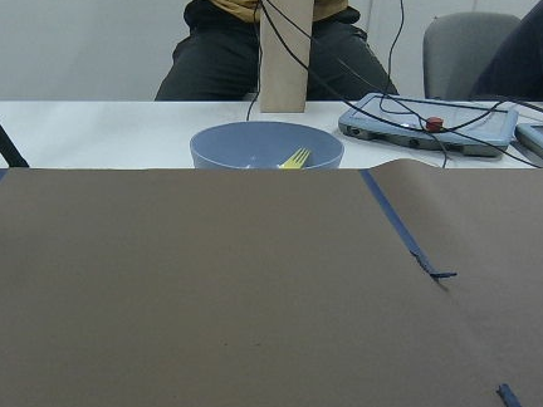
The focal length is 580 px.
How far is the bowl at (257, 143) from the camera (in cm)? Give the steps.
Real size ≈ 19.7 cm
Edges: (190, 144), (342, 145)
Size in pixels = √((342 - 190)² + (145 - 144)²) = 152 px
Depth = focal length × real size / size in pixels = 580 × 19.7 / 152 = 75.2 cm
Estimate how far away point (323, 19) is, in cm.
152.8
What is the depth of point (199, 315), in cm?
41.2
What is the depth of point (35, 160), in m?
0.961
